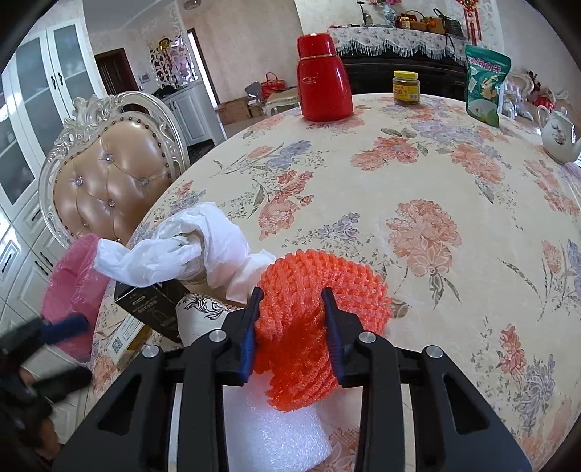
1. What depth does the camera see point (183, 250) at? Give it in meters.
Maybe 0.140 m.
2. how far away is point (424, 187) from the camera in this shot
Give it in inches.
10.4 in.
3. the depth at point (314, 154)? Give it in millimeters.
Point (314, 154) sits about 382 mm away.
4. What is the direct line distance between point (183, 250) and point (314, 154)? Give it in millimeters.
That's roughly 312 mm.
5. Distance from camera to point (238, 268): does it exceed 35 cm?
No.
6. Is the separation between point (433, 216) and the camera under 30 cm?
Yes.
